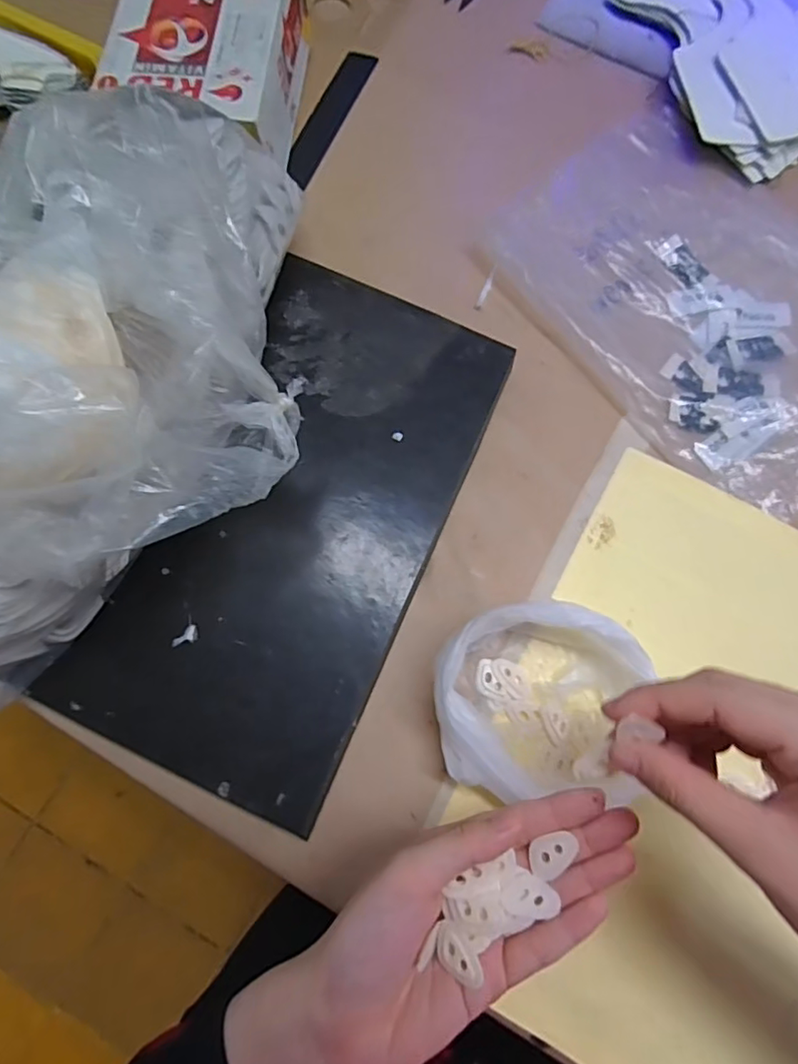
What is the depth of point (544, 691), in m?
0.279
